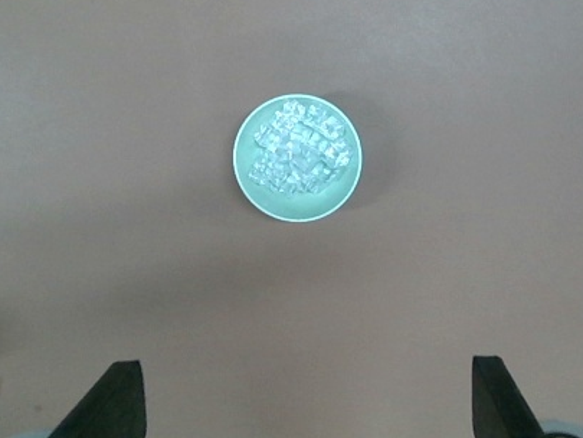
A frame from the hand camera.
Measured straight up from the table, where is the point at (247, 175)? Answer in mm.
Approx. 36 millimetres

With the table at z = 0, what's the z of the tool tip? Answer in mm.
Approx. 477 millimetres

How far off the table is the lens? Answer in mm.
Approx. 631 millimetres

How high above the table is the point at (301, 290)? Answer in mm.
Approx. 0 millimetres

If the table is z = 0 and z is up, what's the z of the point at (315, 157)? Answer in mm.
Approx. 28 millimetres

